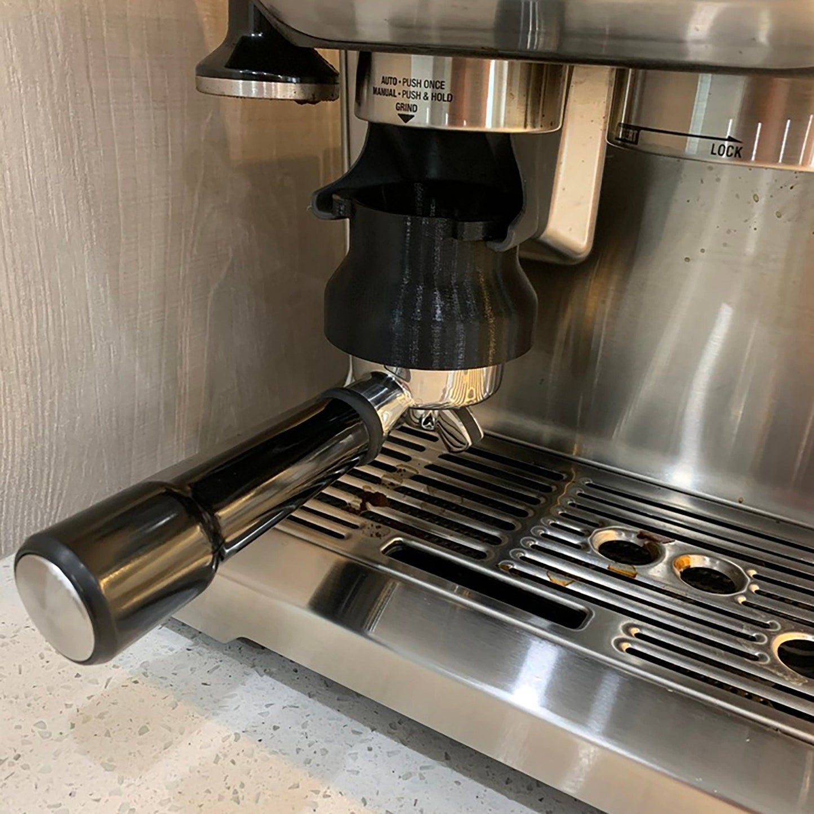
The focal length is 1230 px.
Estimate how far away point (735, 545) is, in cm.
40.0
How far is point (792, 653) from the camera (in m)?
0.359
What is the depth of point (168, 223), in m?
0.439
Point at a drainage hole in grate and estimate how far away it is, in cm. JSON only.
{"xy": [710, 574], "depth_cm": 39.2}
